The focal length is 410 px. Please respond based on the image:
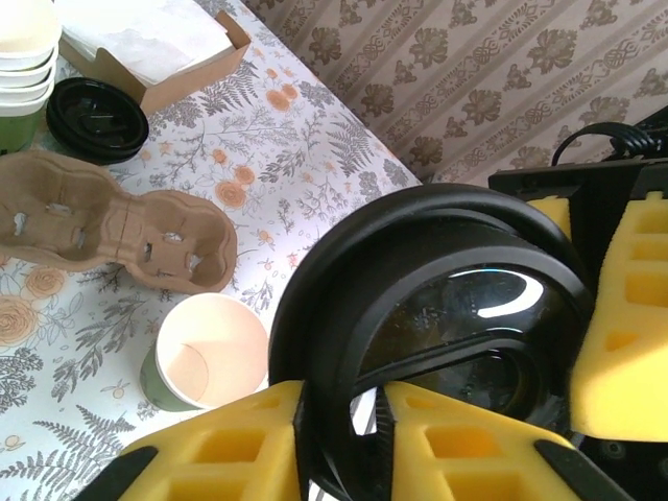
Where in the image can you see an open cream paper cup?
(209, 350)

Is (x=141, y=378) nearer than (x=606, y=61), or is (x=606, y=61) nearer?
(x=141, y=378)

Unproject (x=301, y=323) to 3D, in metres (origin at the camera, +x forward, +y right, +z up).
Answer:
(0.090, -0.008, -0.016)

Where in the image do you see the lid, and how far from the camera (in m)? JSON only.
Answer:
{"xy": [438, 313], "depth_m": 0.089}

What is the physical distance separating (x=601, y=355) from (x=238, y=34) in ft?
2.036

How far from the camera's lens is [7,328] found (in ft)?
1.047

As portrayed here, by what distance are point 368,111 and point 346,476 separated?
2.634 ft

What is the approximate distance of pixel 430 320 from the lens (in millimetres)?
89

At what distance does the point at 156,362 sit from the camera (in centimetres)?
29.0

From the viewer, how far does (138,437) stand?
1.116 ft

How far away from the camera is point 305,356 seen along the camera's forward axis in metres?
0.090

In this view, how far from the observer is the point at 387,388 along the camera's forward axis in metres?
0.085

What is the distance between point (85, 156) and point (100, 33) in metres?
0.152

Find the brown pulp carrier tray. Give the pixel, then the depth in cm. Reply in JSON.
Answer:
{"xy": [115, 230], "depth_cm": 35.6}

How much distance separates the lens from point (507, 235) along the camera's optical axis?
0.284 ft

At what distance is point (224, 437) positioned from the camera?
0.072 meters

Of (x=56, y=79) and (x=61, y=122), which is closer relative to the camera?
(x=61, y=122)

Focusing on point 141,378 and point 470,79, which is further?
point 470,79

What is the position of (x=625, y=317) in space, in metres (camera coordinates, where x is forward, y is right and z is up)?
(0.084, 0.060, -0.014)

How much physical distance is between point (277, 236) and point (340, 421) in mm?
452
